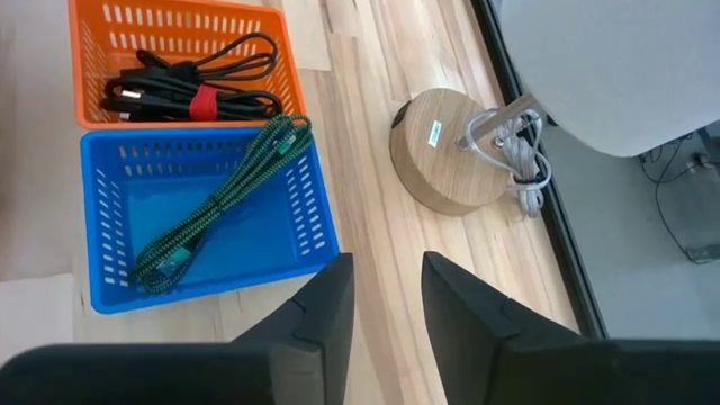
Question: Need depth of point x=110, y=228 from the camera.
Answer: around 232 millimetres

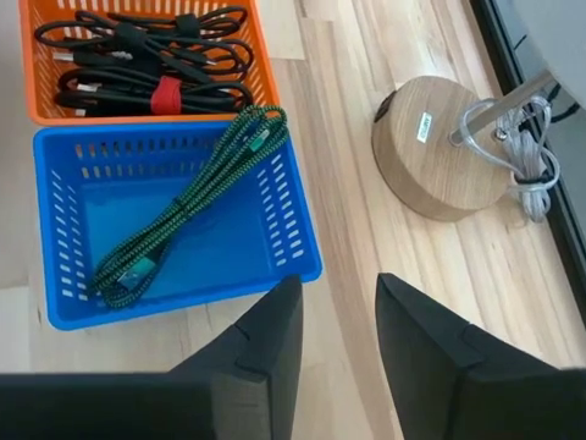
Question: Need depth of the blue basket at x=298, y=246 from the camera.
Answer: around 267 millimetres

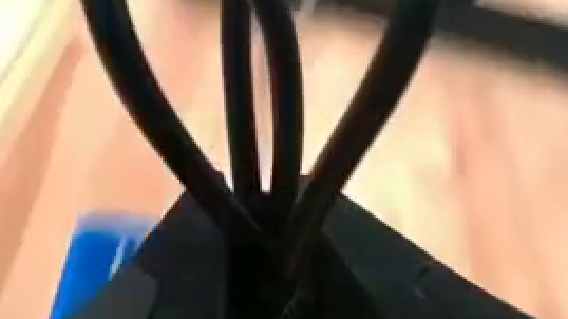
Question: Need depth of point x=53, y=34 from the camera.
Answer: around 461 millimetres

